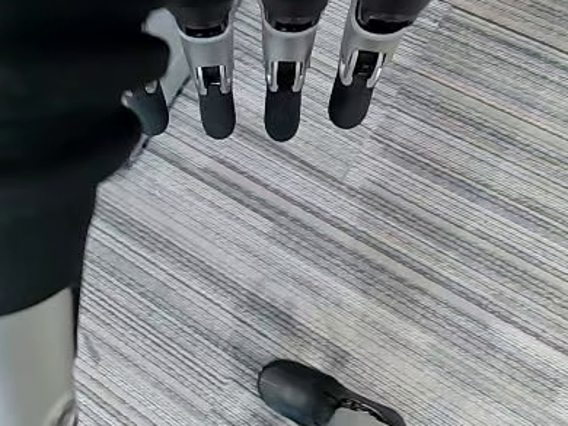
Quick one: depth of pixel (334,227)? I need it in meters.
0.623
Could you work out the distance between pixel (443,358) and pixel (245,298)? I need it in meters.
0.261
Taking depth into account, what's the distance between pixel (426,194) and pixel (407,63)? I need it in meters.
0.192
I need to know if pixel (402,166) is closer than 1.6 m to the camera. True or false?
true
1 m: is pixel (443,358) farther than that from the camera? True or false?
false
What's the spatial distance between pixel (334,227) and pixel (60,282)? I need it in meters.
0.569
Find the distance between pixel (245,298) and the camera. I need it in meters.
0.599
